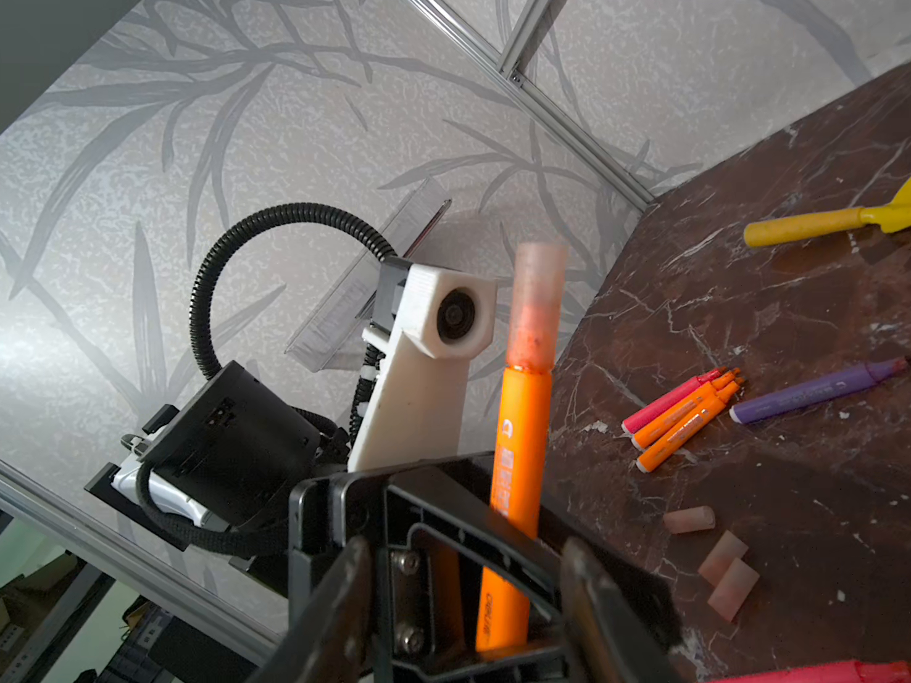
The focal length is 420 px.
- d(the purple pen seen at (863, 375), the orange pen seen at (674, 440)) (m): 0.15
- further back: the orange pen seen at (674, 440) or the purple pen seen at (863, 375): orange pen
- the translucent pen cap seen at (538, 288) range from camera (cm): 12
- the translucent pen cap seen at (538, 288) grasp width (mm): 14
